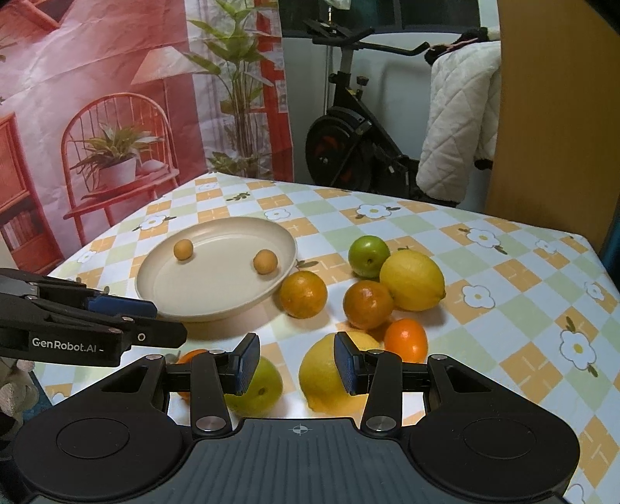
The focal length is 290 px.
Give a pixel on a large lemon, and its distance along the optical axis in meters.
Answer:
(329, 378), 0.174 meters

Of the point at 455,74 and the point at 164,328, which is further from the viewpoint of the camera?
the point at 455,74

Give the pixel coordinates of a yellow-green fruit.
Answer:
(258, 382)

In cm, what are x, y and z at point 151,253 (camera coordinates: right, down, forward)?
(-19.7, -2.6, 35.2)

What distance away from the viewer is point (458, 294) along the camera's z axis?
0.949 feet

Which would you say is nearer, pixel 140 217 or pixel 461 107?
pixel 140 217

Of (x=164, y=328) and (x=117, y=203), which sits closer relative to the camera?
(x=164, y=328)

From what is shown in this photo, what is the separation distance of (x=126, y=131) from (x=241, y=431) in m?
1.11

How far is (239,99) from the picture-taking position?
100.7 centimetres

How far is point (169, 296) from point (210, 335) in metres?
0.08

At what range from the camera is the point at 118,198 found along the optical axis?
0.92 m

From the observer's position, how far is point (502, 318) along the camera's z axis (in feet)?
0.83

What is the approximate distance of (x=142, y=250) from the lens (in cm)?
41.7

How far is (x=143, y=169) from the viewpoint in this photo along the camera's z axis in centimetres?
92.8

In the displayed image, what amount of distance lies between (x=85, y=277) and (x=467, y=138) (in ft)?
3.06

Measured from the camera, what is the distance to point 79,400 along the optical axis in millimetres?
54

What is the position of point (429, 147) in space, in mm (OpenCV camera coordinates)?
(390, -377, 745)

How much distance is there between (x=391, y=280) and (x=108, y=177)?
1044 mm

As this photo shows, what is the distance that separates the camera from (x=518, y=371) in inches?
7.79
